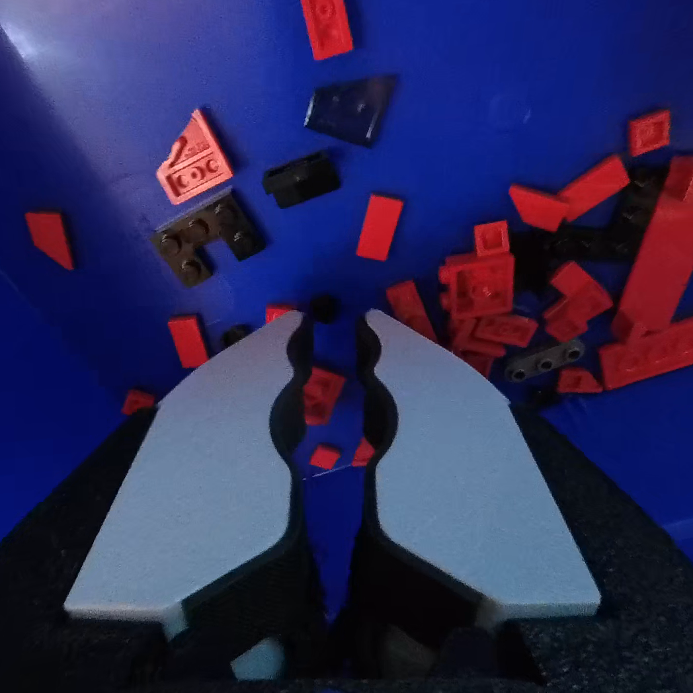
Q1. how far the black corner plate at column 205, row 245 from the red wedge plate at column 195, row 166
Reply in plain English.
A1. Close to 2 centimetres.

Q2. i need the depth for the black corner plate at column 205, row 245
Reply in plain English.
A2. I'd estimate 14 centimetres.

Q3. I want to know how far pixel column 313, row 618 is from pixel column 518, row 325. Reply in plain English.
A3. Best guess: 10 centimetres.

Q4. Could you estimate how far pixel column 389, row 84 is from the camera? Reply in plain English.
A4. Approximately 12 centimetres.

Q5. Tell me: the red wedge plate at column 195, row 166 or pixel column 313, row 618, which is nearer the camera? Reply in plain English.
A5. Pretty sure it's the red wedge plate at column 195, row 166.

